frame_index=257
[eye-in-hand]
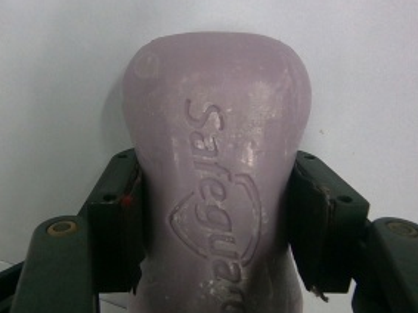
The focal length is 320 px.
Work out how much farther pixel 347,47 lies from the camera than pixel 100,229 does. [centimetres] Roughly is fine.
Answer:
about 4 cm
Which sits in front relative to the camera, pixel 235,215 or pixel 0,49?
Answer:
pixel 235,215
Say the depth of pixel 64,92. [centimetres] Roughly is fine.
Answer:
about 10 cm
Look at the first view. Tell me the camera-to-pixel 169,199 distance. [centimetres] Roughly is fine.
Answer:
about 8 cm
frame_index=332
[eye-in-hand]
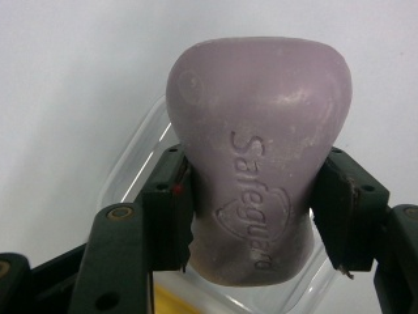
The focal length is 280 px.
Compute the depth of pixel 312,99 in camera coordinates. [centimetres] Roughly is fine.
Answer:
about 7 cm
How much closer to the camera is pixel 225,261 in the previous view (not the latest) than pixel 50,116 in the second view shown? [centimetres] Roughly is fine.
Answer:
10 cm
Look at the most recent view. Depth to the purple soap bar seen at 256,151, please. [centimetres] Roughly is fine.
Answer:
about 8 cm
